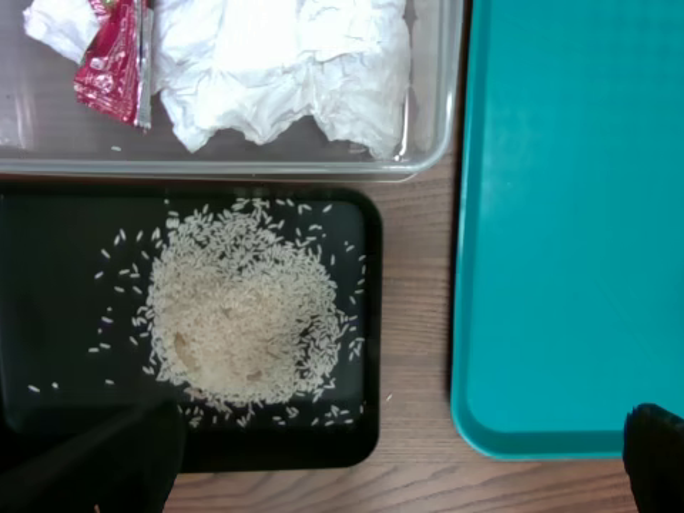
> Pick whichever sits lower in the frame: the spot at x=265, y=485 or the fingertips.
the spot at x=265, y=485
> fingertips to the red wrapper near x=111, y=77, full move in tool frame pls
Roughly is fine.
left: 16 centimeters; up: 5 centimeters; forward: 20 centimeters
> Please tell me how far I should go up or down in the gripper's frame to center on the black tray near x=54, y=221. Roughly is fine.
down: 4 centimeters
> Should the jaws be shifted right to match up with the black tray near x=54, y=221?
no
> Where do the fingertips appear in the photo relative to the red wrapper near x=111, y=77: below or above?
below
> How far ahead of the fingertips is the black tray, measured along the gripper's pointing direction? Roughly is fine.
21 centimeters
